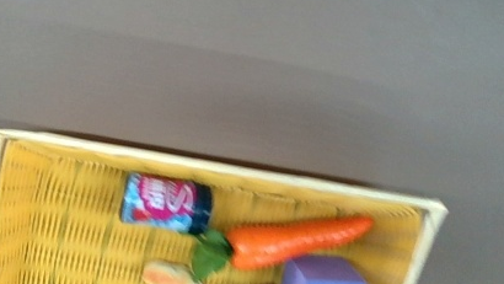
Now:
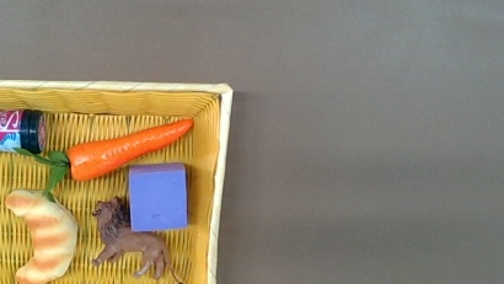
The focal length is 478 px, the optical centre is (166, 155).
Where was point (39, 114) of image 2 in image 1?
[210, 192]
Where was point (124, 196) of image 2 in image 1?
[272, 282]
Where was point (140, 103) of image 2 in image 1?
[329, 199]
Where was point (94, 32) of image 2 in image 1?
[281, 102]
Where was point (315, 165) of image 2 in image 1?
[481, 279]
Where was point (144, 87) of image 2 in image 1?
[351, 193]
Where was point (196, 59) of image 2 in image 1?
[387, 150]
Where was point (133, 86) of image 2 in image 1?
[339, 189]
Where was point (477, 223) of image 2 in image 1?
out of view
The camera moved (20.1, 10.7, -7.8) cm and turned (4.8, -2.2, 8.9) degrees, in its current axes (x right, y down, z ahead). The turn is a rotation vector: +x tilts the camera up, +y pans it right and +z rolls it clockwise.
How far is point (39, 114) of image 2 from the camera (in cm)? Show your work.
In image 1: (210, 192)
Lens distortion: small
Corrected for the turn = (210, 192) rotated by (-4.8, 2.2, -8.9) degrees = (237, 224)
Parallax in x = 237 - 39 = 198 px
Pixels from centre = 237 - 166 = 71 px
Depth = (focal length * move right - pixels from centre * move ahead) / parallax = (478 * 20.1 - 71 * (-7.8)) / 198 = (9607.8 - (-553.8)) / 198 = 10161.6 / 198 = 51.3 cm
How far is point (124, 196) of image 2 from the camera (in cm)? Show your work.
In image 1: (272, 282)
Lens distortion: small
Corrected for the turn = (272, 282) rotated by (-4.8, 2.2, -8.9) degrees = (317, 307)
Parallax in x = 317 - 124 = 193 px
Pixels from centre = 317 - 166 = 151 px
Depth = (focal length * move right - pixels from centre * move ahead) / parallax = (478 * 20.1 - 151 * (-7.8)) / 193 = (9607.8 - (-1177.8)) / 193 = 10785.6 / 193 = 55.9 cm
